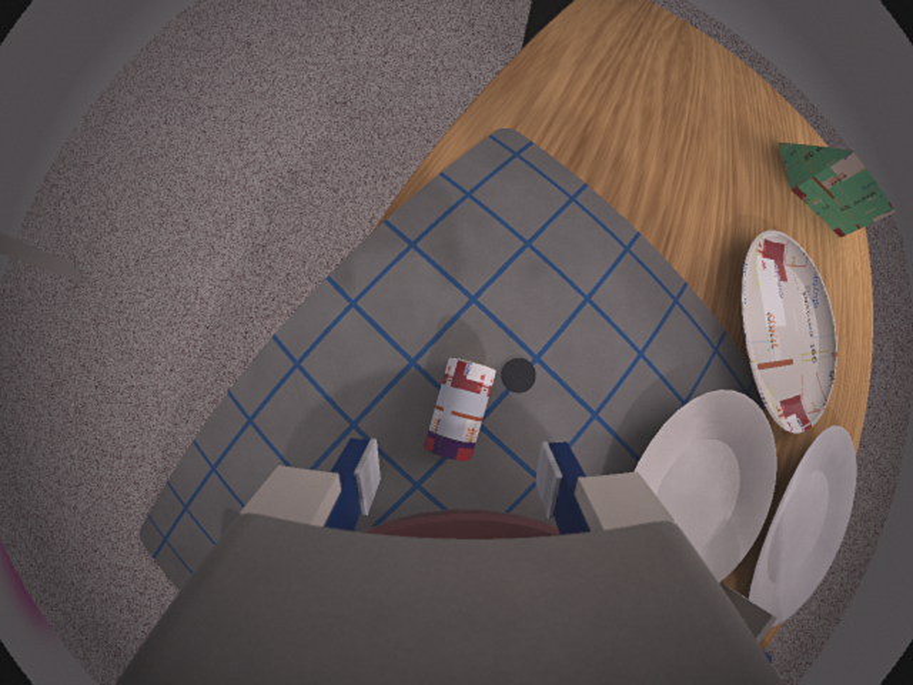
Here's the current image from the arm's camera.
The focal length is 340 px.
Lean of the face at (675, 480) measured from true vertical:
90 deg
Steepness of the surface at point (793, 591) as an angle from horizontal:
25 deg
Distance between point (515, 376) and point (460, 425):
4.8 cm
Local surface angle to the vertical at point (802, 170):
0 deg
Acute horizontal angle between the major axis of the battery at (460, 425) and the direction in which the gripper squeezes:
75 deg
